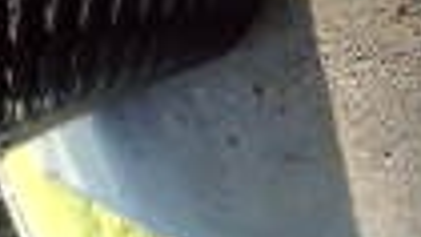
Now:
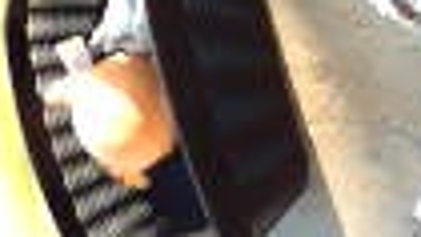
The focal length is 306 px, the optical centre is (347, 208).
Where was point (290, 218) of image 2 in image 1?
[230, 101]
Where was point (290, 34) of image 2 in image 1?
out of view
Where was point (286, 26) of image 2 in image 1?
out of view
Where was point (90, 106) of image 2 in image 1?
out of view
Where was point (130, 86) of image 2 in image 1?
out of view
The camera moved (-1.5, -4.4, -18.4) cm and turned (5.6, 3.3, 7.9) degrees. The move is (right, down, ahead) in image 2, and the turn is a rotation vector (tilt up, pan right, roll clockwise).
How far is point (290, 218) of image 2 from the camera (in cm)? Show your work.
In image 1: (230, 101)
Lens distortion: too large to triangulate
Depth by eye ≈ 33.9 cm
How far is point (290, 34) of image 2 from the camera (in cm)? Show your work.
In image 1: out of view, so can't triangulate
Depth by eye ≈ 24.6 cm
